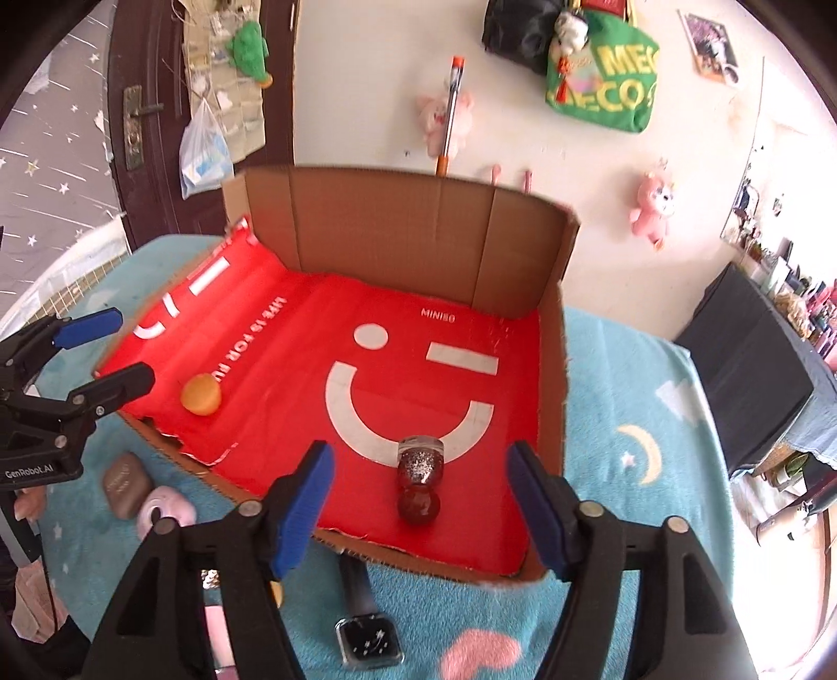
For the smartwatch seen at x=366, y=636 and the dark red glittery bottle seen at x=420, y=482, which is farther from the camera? That's the dark red glittery bottle.
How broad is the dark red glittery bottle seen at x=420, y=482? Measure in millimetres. 27 mm
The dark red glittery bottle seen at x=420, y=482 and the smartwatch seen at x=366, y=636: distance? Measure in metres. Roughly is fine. Best guess: 0.10 m.
